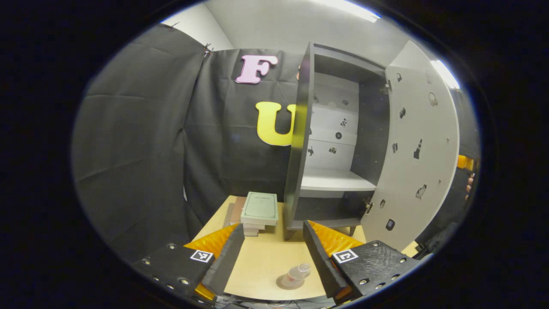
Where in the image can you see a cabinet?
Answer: (338, 141)
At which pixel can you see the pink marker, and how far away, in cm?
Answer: not found
